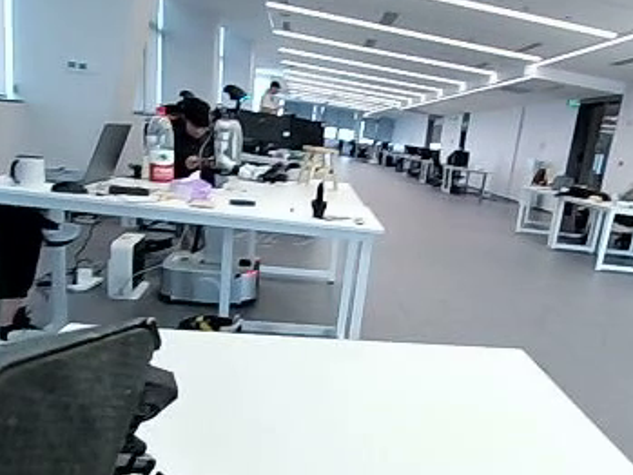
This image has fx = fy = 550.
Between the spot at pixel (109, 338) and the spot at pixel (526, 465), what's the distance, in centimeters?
55.9 cm

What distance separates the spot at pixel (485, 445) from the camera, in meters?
0.571 m

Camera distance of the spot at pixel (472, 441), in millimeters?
576 mm

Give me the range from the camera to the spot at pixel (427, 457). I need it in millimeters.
545 mm

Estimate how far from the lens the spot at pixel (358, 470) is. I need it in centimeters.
52.2 cm

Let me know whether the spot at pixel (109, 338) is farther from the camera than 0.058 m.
yep

